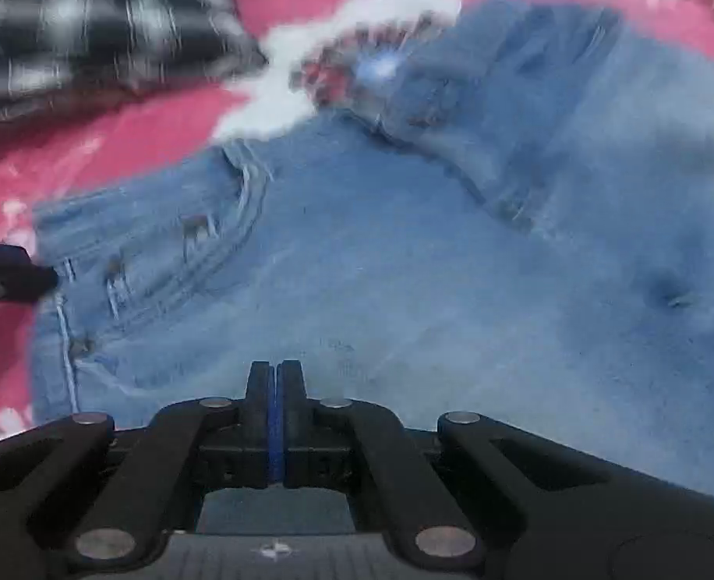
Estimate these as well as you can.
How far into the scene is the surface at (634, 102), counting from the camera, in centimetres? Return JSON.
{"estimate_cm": 25.1}
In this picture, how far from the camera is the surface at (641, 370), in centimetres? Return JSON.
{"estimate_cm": 15.7}
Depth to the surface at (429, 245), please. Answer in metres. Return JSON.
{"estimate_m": 0.201}
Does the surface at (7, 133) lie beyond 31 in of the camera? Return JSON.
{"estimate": false}
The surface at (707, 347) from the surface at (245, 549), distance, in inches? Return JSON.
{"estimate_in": 6.0}
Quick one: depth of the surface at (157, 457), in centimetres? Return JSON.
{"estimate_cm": 7.8}
